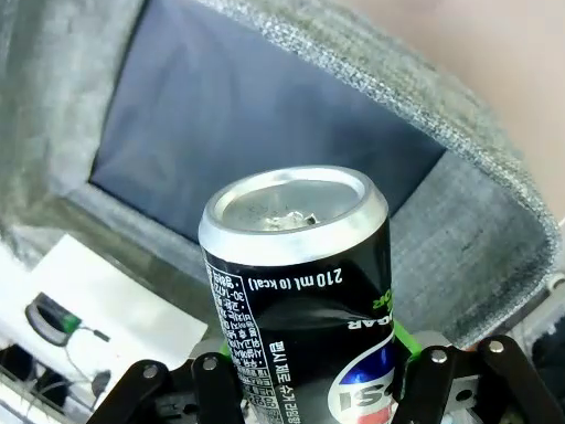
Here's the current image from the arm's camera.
How far from the camera would you say the black can at (304, 311) is? Use inches.
Answer:
Somewhere near 4 inches.
The point at (409, 36): less than 5 inches from camera?
Answer:
no
Pick the nearer of the point at (425, 343) and the point at (6, 70).
Answer:
I'd say the point at (425, 343).
So how far away from us is the point at (235, 195) in this picture? Use inches.
Answer:
Looks like 4 inches.
